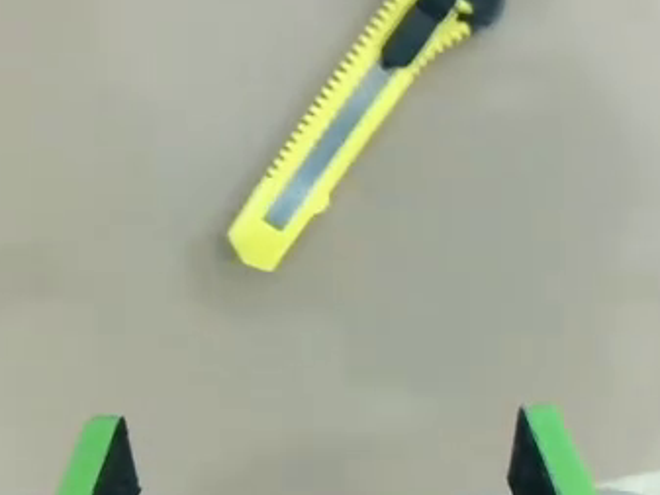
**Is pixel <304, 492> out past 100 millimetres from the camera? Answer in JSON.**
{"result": true}

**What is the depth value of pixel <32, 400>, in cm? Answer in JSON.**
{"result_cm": 28.1}

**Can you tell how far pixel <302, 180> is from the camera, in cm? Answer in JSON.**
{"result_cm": 26.5}

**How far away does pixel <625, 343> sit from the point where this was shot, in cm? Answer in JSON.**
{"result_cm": 30.1}

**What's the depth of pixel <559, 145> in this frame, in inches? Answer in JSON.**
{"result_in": 10.8}

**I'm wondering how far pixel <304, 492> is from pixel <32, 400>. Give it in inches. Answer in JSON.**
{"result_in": 5.0}

